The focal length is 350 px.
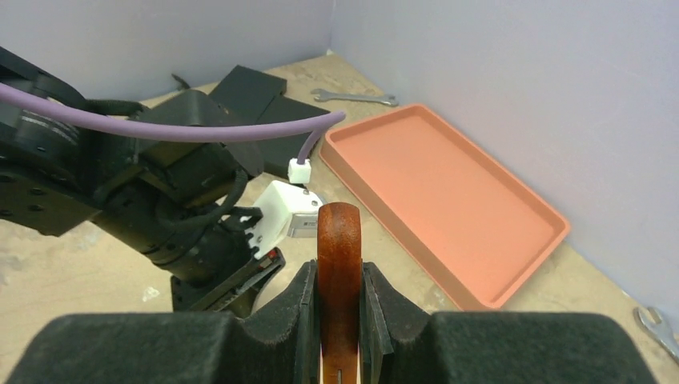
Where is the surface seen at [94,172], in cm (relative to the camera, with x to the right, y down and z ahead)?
(-14.9, -1.4, 20.4)

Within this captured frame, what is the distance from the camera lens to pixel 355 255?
105 millimetres

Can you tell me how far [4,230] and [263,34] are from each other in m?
0.508

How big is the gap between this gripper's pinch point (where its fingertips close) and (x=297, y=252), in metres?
0.307

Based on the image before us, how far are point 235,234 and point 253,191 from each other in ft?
0.678

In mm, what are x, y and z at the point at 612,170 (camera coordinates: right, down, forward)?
(351, -34, 453)

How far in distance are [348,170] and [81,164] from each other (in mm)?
354

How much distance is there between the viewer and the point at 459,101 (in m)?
0.594

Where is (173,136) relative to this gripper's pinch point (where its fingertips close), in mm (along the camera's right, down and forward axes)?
(-87, -57, 30)

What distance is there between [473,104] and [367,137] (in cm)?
18.4

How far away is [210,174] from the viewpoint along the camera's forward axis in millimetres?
220

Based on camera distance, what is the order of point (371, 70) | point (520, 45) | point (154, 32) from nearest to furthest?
point (520, 45) → point (154, 32) → point (371, 70)

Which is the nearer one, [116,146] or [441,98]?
[116,146]

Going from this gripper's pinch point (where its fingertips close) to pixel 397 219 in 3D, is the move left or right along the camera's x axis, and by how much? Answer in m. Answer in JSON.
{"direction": "right", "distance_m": 0.071}

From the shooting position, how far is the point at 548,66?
0.463 metres

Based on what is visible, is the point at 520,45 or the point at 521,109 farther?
the point at 521,109

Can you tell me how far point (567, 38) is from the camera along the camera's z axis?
43.2 cm

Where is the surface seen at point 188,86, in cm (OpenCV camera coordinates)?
(-29.2, -20.4, 64.1)

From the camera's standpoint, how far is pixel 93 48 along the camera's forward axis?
513 mm

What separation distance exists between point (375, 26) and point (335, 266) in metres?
0.669

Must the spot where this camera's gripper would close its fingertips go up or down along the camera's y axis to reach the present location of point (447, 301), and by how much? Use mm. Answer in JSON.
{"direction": "down", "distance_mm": 106}

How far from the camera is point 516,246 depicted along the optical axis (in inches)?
19.48

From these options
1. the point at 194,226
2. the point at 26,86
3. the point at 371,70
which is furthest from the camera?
the point at 371,70

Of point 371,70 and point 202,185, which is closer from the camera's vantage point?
point 202,185

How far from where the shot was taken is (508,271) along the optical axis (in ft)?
1.528

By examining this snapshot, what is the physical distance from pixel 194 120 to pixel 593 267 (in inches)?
22.59

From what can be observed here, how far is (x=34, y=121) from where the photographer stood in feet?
0.570
